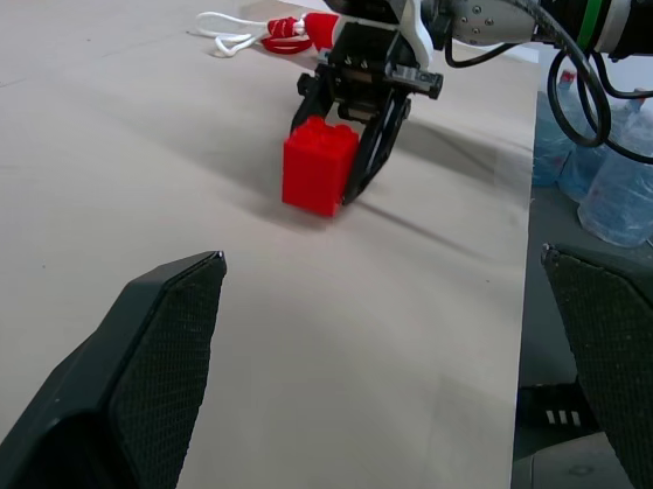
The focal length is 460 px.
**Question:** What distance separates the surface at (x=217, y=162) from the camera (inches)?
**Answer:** 11.5 inches.

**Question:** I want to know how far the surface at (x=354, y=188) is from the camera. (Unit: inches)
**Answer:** 9.7 inches.

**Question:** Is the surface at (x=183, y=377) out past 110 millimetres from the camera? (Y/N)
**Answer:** N.

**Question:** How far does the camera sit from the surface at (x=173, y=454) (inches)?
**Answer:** 2.9 inches.

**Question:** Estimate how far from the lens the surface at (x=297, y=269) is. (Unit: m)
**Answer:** 0.226 metres.

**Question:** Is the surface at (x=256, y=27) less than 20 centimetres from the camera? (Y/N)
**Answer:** N.

